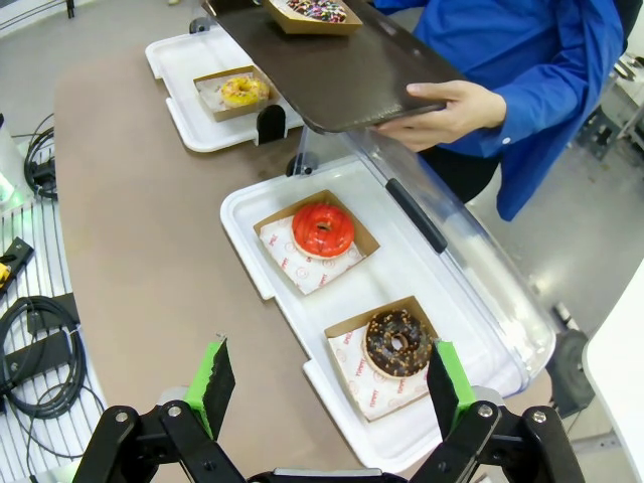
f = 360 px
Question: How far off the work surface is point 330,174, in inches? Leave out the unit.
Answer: 0.7

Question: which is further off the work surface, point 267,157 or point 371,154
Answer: point 371,154

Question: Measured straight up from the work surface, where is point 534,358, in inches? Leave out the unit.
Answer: 1.4

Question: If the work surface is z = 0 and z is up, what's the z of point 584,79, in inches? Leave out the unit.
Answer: 12.0

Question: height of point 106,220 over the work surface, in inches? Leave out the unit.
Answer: 0.0

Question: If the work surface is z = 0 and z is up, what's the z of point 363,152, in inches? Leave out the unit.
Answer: 1.0

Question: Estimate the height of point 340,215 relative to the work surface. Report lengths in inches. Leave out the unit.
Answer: 1.7

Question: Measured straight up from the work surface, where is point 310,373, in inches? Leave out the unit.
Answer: 0.8

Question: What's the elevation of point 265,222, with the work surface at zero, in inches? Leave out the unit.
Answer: 1.0

